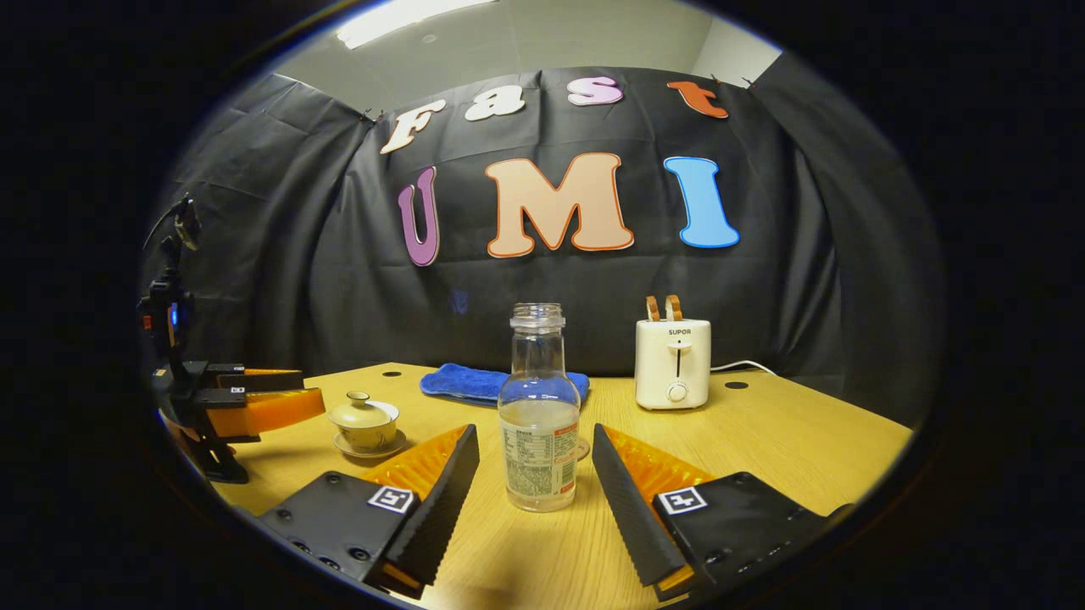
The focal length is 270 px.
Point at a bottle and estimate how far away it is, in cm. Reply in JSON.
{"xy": [539, 415], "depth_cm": 16.2}
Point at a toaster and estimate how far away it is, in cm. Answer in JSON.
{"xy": [673, 360], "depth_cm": 39.1}
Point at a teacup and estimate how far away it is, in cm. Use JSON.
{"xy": [364, 422], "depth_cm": 23.3}
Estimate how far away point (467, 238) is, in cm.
75.0
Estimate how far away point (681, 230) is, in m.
0.586
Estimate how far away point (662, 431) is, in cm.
32.7
